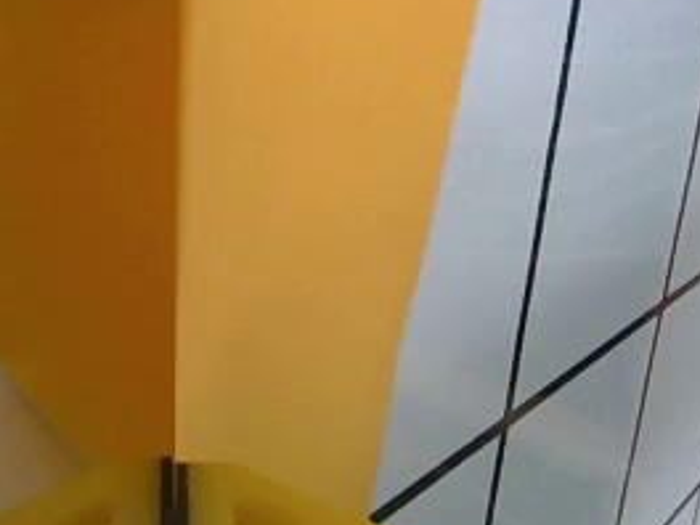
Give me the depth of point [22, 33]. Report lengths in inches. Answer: 3.4 in
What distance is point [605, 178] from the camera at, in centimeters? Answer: 25.5 cm
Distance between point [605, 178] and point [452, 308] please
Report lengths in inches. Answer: 2.7 in
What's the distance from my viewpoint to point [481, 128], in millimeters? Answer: 193 mm
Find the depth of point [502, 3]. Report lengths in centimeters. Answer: 18.5 cm
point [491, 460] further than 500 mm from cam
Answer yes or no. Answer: No
